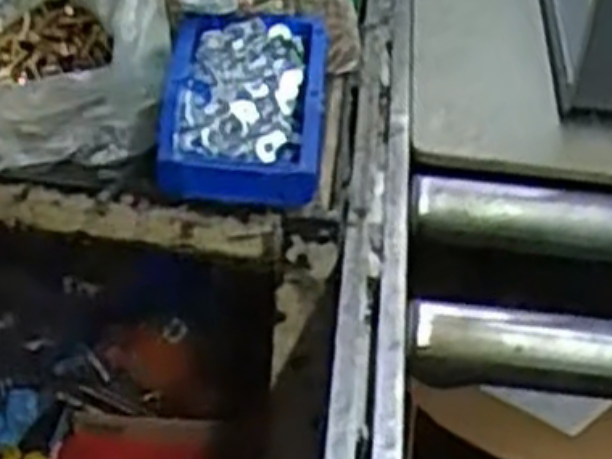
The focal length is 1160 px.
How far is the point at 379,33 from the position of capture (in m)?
0.97

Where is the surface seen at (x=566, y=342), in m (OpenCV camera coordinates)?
(0.158, 0.069, 0.715)

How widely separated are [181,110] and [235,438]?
384mm

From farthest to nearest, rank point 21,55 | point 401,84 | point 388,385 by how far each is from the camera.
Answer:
point 401,84
point 21,55
point 388,385

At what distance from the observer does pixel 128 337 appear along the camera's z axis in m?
1.07

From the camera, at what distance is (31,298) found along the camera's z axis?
1.11 metres

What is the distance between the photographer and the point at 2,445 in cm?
99.2

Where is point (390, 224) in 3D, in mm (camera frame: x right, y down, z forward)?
(55, -3, 756)

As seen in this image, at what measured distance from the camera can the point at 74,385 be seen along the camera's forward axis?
1051mm

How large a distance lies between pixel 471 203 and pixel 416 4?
260 millimetres

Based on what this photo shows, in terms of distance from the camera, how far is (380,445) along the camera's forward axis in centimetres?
60.4

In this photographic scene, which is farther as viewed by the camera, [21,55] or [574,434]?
[574,434]

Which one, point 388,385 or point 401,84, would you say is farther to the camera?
point 401,84

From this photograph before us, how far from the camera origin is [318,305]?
29.82 inches

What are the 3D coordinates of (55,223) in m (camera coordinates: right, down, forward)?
(-0.164, -0.004, 0.750)

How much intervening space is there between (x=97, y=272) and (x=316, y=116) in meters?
0.42

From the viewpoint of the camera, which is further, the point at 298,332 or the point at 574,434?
the point at 574,434

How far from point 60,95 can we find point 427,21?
38.2cm

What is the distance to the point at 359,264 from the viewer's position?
28.81 inches

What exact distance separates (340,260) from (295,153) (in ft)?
0.26

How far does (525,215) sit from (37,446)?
463mm

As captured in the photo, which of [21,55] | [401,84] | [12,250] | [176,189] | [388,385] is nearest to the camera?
[388,385]

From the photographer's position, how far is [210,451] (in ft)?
3.39
